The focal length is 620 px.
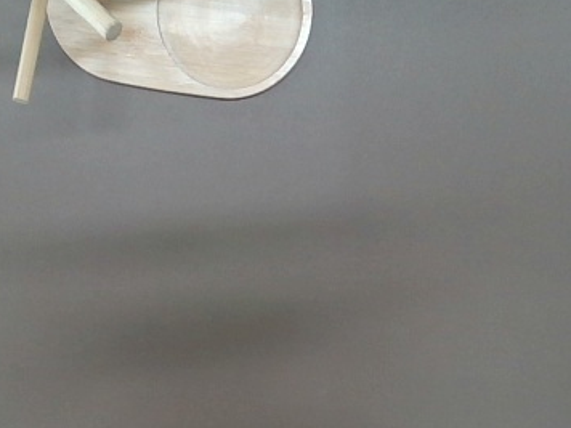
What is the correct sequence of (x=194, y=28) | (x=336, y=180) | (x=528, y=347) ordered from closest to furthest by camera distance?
(x=194, y=28) → (x=336, y=180) → (x=528, y=347)

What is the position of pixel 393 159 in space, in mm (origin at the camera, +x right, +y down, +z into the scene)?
(94, -47, 566)

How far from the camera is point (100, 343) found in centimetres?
56.2

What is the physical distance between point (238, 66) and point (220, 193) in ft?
0.357

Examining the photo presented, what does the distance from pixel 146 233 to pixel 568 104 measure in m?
0.387

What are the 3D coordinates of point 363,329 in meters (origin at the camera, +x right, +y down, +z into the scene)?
(0.072, 0.109, 0.589)

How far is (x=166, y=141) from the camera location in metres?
0.540

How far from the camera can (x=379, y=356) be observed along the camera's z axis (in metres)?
0.596

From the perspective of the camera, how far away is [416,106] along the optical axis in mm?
561

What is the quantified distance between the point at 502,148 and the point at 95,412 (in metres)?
0.448

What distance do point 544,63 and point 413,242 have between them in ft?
0.617

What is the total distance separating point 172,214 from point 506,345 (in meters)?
0.340

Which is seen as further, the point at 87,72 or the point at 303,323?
the point at 303,323

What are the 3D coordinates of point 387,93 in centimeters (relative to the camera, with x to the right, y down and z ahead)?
(8.6, -10.3, 55.6)

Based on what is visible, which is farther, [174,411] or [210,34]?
[174,411]

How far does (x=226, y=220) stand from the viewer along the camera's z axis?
21.94 inches

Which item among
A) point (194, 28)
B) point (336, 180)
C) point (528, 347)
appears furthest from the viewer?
point (528, 347)

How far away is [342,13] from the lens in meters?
0.540

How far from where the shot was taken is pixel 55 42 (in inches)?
20.32

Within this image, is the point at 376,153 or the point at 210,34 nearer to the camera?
the point at 210,34

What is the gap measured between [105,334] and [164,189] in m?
0.147

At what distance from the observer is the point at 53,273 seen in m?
0.546

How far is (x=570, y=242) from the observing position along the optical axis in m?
0.598
